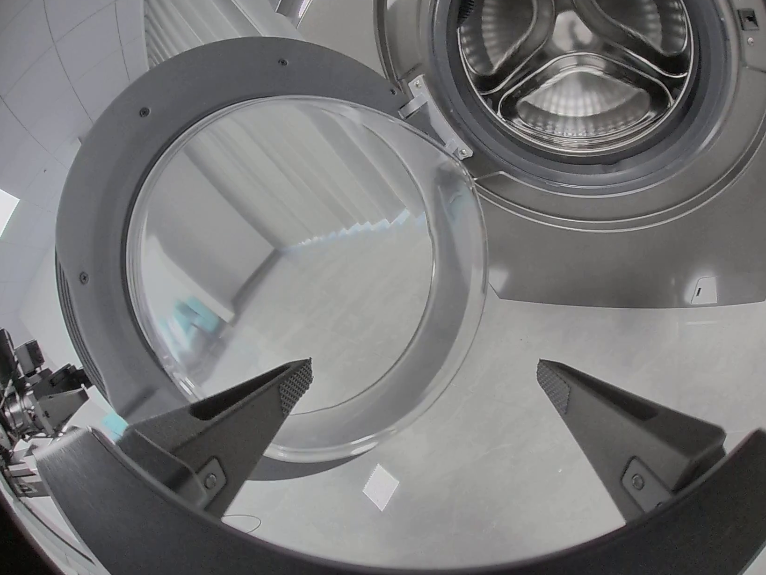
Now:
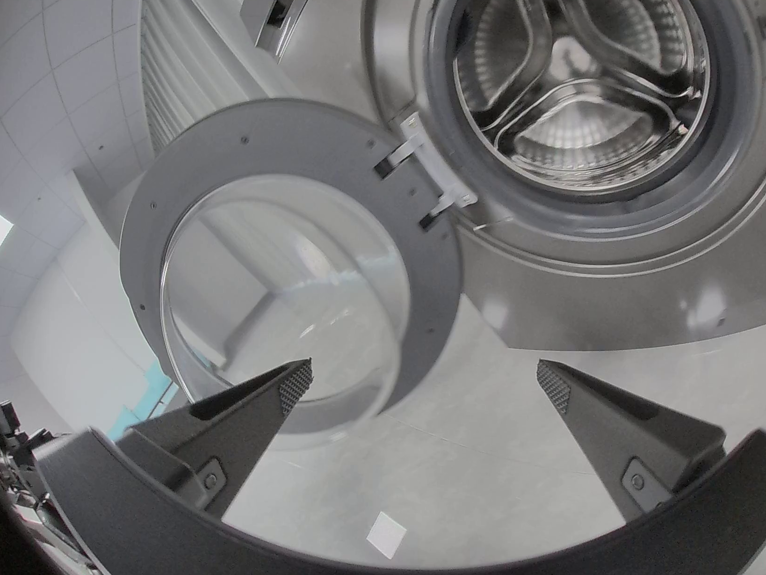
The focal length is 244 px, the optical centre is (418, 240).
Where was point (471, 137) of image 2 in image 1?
[472, 99]
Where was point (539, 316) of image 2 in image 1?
[528, 268]
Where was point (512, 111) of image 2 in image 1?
[516, 77]
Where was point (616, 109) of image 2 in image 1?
[617, 83]
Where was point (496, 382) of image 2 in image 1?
[487, 331]
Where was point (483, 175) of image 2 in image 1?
[481, 133]
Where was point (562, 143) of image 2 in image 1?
[564, 111]
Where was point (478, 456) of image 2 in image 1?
[466, 397]
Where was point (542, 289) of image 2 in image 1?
[530, 241]
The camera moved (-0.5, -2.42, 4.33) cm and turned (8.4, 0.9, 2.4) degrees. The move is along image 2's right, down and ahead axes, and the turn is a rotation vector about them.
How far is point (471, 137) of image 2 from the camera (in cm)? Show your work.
Match in image 1: (472, 99)
Lens distortion: too large to triangulate
Depth by eye ~ 27.6 cm
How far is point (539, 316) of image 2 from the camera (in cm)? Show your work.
Match in image 1: (528, 268)
Lens distortion: too large to triangulate
Depth by eye ~ 39.6 cm
